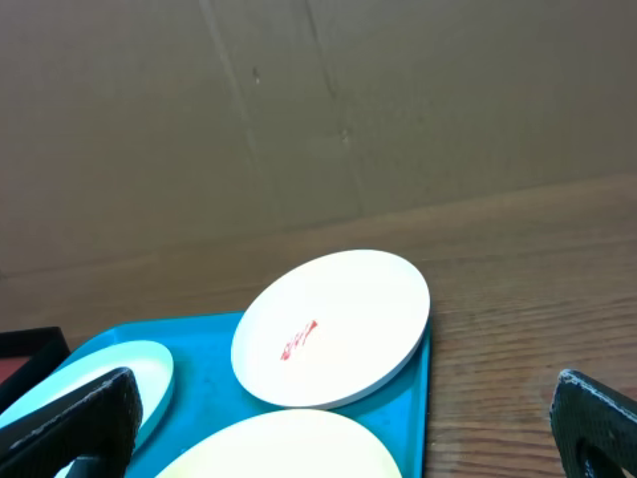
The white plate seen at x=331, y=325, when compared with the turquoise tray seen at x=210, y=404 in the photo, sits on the right.
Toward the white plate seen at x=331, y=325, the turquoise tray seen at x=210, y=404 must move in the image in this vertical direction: up.
